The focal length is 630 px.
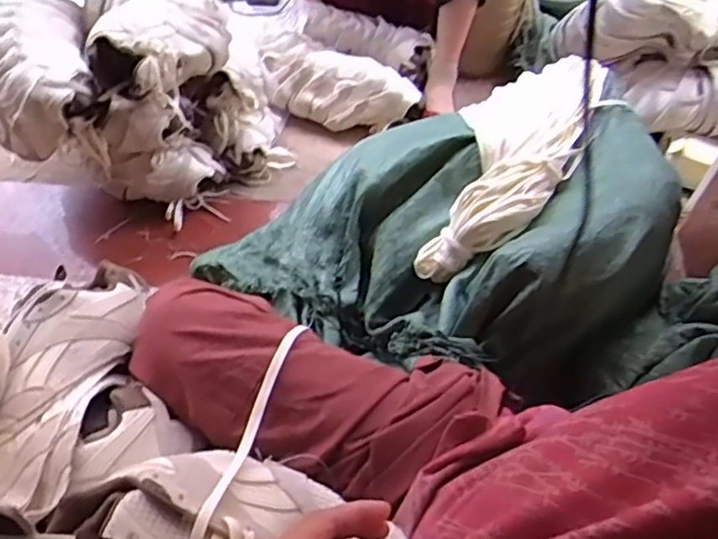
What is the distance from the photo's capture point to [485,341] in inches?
32.84

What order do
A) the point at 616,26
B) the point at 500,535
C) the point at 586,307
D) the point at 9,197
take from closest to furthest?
the point at 500,535, the point at 586,307, the point at 9,197, the point at 616,26

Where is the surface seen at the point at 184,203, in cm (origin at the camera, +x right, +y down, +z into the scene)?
(-32.4, -12.3, 117.0)

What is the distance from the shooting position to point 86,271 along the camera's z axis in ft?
4.053

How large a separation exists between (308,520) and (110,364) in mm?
259

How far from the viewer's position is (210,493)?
426mm

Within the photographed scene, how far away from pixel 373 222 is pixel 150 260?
1.353ft

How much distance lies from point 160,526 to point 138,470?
0.169 feet

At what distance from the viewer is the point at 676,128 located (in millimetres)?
1348

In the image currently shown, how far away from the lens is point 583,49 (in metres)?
1.482

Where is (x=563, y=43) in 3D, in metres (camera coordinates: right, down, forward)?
(0.498, -0.551, 1.533)

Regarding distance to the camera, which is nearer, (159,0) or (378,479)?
(378,479)

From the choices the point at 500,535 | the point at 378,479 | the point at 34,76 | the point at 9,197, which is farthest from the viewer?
the point at 9,197

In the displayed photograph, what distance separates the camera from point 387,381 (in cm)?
52.7

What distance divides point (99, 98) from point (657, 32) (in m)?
1.124

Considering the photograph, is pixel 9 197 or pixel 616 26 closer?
pixel 9 197

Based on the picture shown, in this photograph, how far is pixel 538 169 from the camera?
897 mm

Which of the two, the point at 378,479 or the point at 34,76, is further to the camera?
the point at 34,76

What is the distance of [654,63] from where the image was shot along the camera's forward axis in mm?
1404

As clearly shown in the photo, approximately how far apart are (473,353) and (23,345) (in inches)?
20.46

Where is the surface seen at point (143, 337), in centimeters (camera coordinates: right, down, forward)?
(-18.4, 5.8, 53.4)

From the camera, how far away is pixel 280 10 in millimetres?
1811

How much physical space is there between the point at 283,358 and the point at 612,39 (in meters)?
1.208
